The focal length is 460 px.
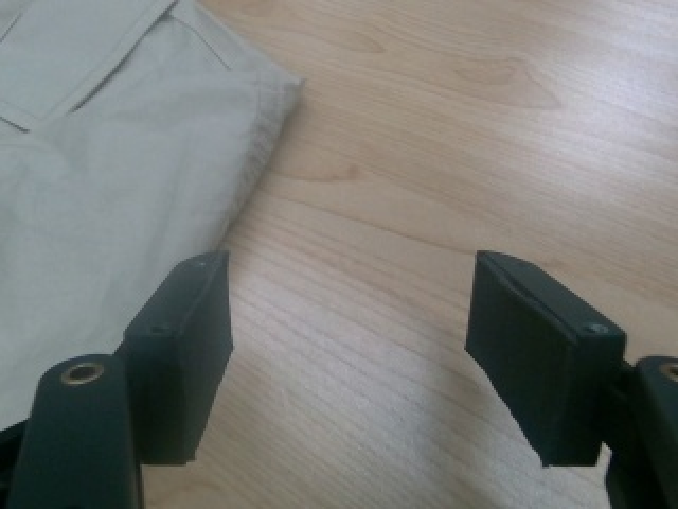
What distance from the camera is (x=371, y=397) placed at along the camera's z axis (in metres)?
0.113

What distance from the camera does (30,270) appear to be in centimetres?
11.7

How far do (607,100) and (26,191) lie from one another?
190mm

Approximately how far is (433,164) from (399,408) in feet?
0.256

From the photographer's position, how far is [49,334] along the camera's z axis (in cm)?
11.2

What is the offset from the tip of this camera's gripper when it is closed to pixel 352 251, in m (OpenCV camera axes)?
(0.002, -0.007, 0.021)

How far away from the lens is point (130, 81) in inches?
6.49

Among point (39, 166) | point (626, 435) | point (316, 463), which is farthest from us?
point (39, 166)

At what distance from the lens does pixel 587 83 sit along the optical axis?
0.556 ft

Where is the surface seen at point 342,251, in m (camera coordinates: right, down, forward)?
(0.001, -0.001, 0.134)

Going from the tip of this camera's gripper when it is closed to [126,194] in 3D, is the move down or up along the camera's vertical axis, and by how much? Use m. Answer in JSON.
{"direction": "up", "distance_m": 0.023}

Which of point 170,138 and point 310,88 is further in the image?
point 310,88

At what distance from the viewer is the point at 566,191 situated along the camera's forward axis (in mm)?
145

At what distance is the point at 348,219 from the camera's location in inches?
5.49

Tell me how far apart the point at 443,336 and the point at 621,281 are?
5.3 cm

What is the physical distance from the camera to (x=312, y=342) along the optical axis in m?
0.120

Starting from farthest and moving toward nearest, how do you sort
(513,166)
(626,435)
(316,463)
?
(513,166), (316,463), (626,435)

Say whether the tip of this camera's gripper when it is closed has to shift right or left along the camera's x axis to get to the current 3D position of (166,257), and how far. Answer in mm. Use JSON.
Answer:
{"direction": "left", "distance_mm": 46}

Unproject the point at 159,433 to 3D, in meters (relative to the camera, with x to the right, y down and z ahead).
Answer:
(-0.027, 0.027, 0.067)

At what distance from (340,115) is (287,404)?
9.9 cm

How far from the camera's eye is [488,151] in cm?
15.3

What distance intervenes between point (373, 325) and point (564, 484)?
5.5cm

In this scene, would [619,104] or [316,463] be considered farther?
[619,104]

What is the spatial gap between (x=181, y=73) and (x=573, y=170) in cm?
13.7

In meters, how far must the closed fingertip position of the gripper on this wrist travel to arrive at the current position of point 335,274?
0.018

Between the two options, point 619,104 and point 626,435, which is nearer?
point 626,435

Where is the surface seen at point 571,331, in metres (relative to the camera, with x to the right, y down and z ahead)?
(0.034, 0.011, 0.069)
